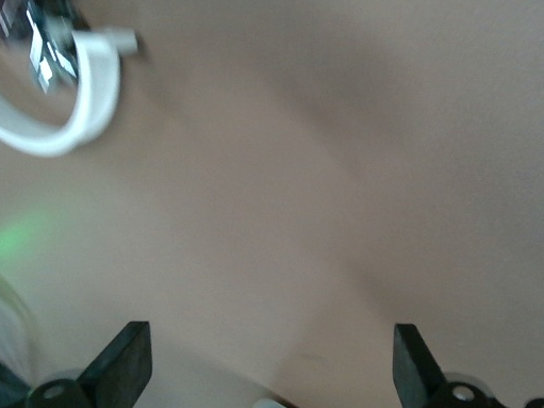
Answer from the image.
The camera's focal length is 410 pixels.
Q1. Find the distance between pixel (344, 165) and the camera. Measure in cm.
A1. 23.8 cm.

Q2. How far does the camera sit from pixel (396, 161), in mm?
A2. 223 mm.

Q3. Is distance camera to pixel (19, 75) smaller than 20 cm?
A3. No.

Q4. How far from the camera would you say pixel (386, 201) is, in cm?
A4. 23.8 cm.

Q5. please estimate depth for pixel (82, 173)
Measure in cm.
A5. 34.0 cm.

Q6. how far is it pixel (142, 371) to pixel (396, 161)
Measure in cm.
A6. 15.9 cm.

